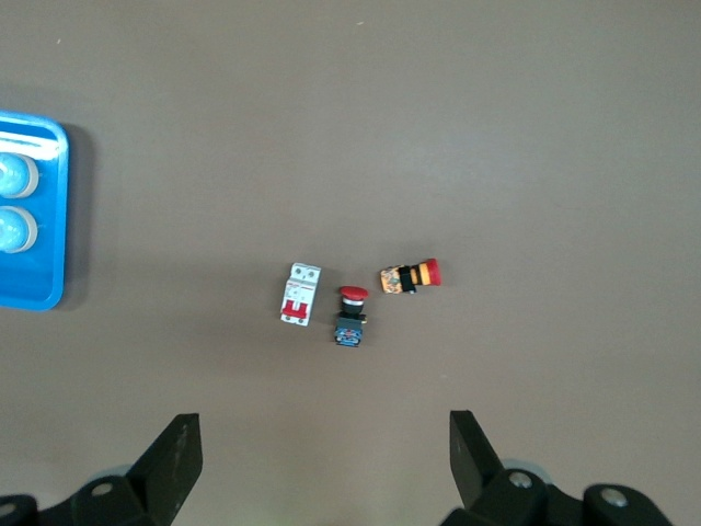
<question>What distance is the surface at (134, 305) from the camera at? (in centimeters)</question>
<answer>61.0 cm</answer>
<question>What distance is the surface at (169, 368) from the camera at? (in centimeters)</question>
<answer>62.1 cm</answer>
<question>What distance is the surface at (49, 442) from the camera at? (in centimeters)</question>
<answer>64.4 cm</answer>
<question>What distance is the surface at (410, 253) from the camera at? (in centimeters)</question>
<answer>58.5 cm</answer>
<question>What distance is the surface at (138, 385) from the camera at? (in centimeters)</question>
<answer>62.6 cm</answer>
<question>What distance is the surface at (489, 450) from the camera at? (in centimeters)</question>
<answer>11.9 cm</answer>
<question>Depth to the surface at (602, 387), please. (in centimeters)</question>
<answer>60.1 cm</answer>
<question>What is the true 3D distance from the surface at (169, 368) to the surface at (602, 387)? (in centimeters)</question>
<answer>62.9 cm</answer>
